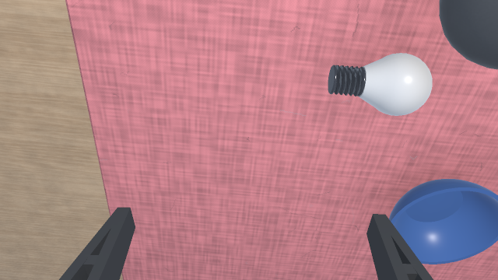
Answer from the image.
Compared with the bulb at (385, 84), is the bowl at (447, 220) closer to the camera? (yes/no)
No
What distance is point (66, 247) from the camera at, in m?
It's 1.351 m away.
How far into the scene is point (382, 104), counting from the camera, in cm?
19.9 cm.
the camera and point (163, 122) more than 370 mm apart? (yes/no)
No
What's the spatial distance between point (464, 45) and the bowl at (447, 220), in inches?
Roughly 6.8 in.
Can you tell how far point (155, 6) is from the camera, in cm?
I'd estimate 20.2 cm.
